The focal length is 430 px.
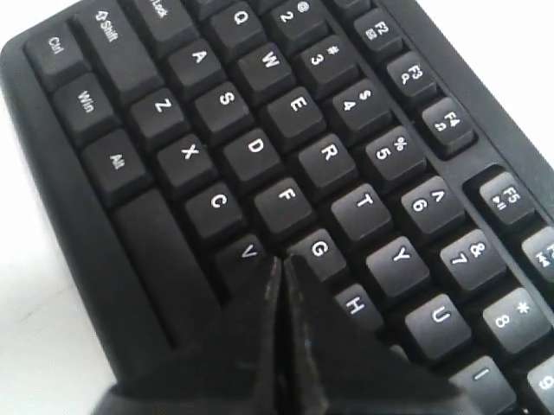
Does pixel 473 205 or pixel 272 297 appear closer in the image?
pixel 272 297

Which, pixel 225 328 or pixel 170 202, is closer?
pixel 225 328

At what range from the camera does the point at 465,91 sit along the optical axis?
0.455ft

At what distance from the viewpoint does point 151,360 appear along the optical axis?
128 mm

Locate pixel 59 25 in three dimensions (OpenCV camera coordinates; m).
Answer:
(-0.077, -0.059, 0.153)

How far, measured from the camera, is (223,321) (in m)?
0.080

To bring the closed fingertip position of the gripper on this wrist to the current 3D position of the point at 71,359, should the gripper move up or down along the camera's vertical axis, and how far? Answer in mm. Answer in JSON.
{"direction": "down", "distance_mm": 21}

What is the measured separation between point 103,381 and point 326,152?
0.102m

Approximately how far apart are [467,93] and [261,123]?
67 mm

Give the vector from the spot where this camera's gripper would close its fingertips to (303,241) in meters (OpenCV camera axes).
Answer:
(0.007, -0.018, 0.008)

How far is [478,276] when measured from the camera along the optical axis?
0.403 feet

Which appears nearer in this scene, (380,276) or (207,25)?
(380,276)

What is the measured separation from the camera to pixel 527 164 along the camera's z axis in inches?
5.21

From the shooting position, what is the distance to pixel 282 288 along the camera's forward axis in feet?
0.325

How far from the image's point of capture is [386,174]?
0.432 ft

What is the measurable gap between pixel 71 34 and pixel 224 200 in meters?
0.082

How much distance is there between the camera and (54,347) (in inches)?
5.55

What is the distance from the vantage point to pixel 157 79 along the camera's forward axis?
14.5 centimetres

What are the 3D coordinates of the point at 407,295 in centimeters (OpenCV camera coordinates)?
(3.8, 3.0, 12.4)

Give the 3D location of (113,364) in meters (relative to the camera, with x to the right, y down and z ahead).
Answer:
(-0.050, 0.053, 0.131)

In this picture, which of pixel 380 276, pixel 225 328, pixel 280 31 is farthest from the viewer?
pixel 280 31

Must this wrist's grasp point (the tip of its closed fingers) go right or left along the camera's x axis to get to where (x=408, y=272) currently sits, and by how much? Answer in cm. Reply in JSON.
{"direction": "right", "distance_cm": 3.7}

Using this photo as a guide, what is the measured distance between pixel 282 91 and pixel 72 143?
0.073 m

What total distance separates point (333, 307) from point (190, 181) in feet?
0.224

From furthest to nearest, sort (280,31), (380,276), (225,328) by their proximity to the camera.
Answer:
(280,31), (380,276), (225,328)

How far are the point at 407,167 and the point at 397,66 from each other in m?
0.034

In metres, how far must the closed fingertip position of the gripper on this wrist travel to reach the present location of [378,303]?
0.028
